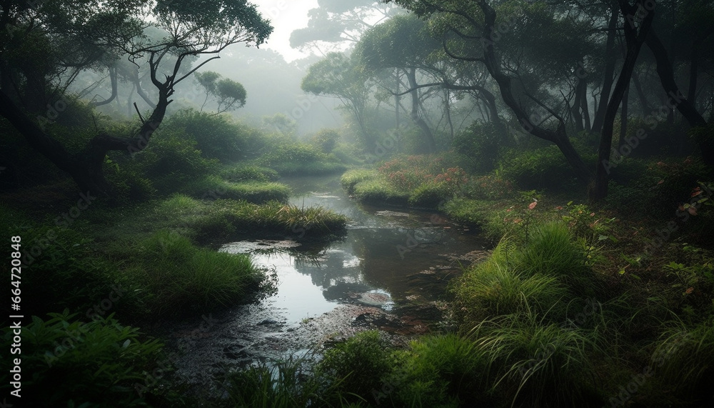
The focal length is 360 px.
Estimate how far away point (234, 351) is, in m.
4.277
